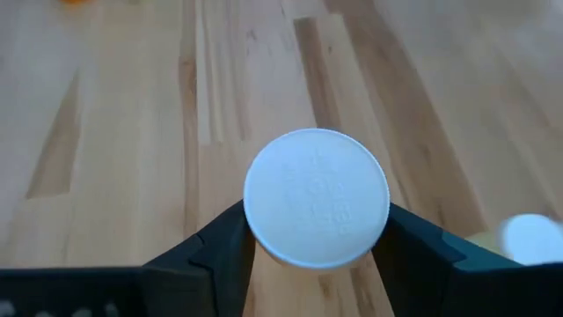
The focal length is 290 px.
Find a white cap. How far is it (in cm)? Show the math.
Location: (318, 189)
Opposite edges: (244, 199), (389, 199)
Size in pixels = 389 − 244 = 145 px
True size ≈ 4.2 cm
Distance = focal length × true size / size in pixels = 290 × 4.2 / 145 = 8.4 cm
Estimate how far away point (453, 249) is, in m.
0.065
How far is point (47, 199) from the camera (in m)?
0.197
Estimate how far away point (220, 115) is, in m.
0.217
